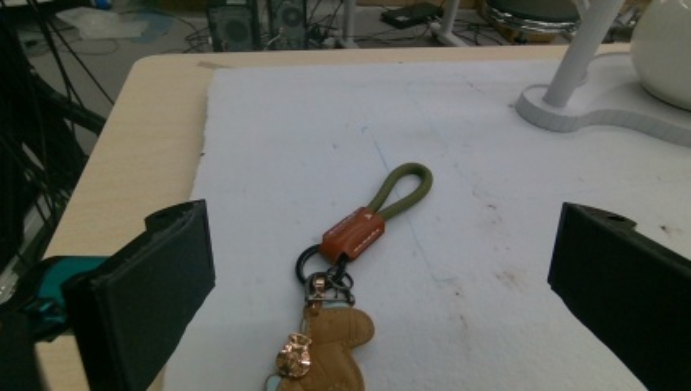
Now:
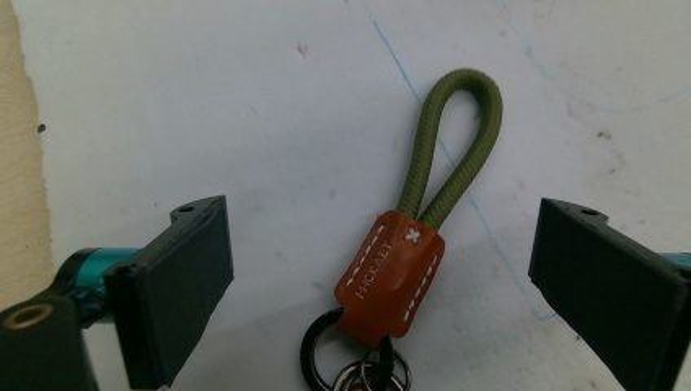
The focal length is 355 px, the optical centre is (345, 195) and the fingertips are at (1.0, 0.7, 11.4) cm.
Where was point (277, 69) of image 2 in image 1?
[321, 151]
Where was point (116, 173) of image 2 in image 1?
[230, 176]
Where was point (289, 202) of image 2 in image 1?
[310, 203]
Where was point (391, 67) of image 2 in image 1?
[378, 160]
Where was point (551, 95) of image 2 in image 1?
[464, 184]
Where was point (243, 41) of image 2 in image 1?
[307, 138]
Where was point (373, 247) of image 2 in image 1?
[346, 220]
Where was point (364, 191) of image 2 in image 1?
[350, 205]
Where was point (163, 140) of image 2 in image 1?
[257, 168]
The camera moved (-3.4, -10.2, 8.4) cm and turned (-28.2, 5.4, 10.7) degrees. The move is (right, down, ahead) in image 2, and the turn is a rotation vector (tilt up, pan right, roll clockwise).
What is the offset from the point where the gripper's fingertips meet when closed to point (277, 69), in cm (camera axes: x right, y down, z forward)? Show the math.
Match in image 1: (321, 151)
Lens distortion: small
With the camera's turn undone = (321, 151) rotated by (28.2, -5.4, -10.7) degrees = (249, -46)
Disparity in y = -46 − 69 = -115 px
Pixels from centre = -46 − 195 = -241 px
Depth = (focal length × move down − pixels from centre × move ahead) ÷ disparity = (355 × (-10.2) − (-241) × 8.4) ÷ (-115) = (-3621 − (-2024.4)) ÷ (-115) = -1596.6 ÷ (-115) = 13.9 cm
Right of the camera = (x − centre x) × depth ÷ focal length = (277 − 345) × 13.9 ÷ 355 = -2.7 cm
Down from the camera = (y − centre y) × depth ÷ focal length = (69 − 195) × 13.9 ÷ 355 = -4.9 cm
Offset = (right, down, depth) − fingertips = (-2.7, -4.9, 13.9) − (1.0, 0.7, 11.4) = (-3.7, -5.6, 2.5) cm
Between the fingers? no
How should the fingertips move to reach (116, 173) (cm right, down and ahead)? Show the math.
Match in image 1: (230, 176)
Lens distortion: small
With the camera's turn undone = (230, 176) rotated by (28.2, -5.4, -10.7) degrees = (150, 8)
Disparity in y = 8 − 173 = -165 px
Pixels from centre = 8 − 195 = -187 px
Depth = (focal length × move down − pixels from centre × move ahead) ÷ disparity = (355 × (-10.2) − (-187) × 8.4) ÷ (-165) = (-3621 − (-1570.8)) ÷ (-165) = -2050.2 ÷ (-165) = 12.4 cm
Right of the camera = (x − centre x) × depth ÷ focal length = (116 − 345) × 12.4 ÷ 355 = -8.0 cm
Down from the camera = (y − centre y) × depth ÷ focal length = (173 − 195) × 12.4 ÷ 355 = -0.8 cm
Offset = (right, down, depth) − fingertips = (-8.0, -0.8, 12.4) − (1.0, 0.7, 11.4) = (-9.0, -1.5, 1.0) cm
Between the fingers? no
